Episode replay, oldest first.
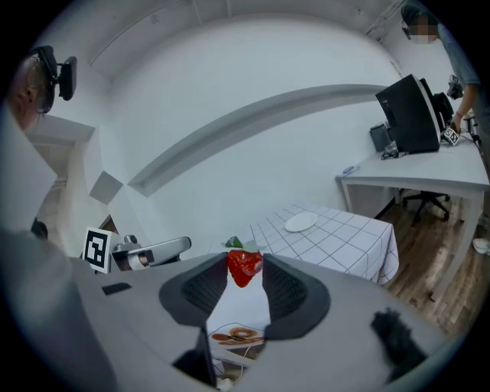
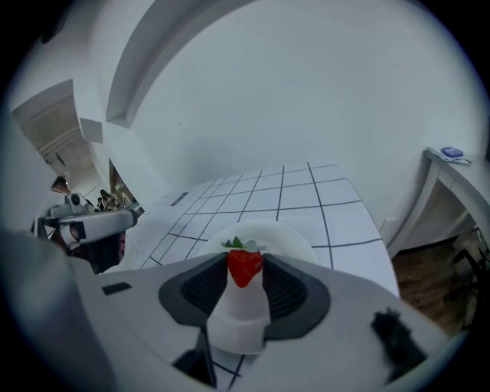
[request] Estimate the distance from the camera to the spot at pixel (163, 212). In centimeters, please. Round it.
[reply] 37 centimeters
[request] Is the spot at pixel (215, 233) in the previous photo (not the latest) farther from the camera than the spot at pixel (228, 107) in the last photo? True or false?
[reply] true
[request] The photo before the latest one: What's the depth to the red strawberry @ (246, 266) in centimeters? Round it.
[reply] 10 centimeters
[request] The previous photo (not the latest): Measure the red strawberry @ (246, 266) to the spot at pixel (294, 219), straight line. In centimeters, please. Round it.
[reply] 50 centimeters
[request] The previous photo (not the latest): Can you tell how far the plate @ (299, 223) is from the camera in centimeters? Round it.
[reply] 49 centimeters
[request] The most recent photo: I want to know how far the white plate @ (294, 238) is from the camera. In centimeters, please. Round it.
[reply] 13 centimeters
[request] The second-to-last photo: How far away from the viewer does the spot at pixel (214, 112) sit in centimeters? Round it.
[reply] 63 centimeters
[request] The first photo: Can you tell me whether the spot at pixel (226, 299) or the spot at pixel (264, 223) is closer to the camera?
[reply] the spot at pixel (226, 299)
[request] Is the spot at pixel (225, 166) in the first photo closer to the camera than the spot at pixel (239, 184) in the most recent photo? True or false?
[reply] false
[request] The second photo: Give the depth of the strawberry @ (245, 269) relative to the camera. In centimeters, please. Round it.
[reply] 10 centimeters
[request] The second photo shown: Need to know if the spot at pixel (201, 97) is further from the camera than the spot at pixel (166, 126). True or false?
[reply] false
